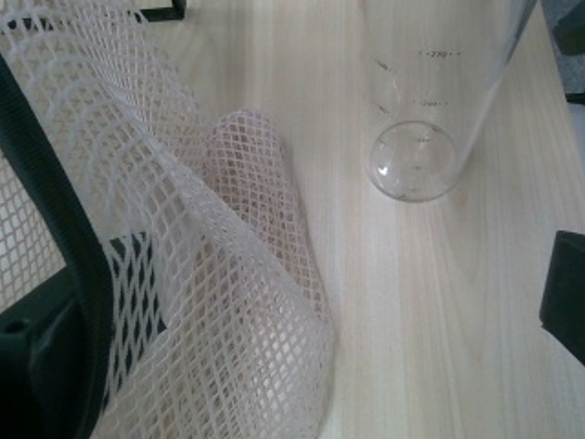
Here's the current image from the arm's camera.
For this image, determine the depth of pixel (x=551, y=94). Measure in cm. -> approximately 24.0 cm
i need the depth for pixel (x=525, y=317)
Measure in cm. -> approximately 19.7 cm
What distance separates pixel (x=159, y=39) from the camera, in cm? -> approximately 31.1 cm
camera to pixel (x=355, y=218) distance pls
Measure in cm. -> approximately 23.3 cm
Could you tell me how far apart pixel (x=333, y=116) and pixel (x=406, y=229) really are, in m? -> approximately 0.091 m
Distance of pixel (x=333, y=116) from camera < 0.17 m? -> no
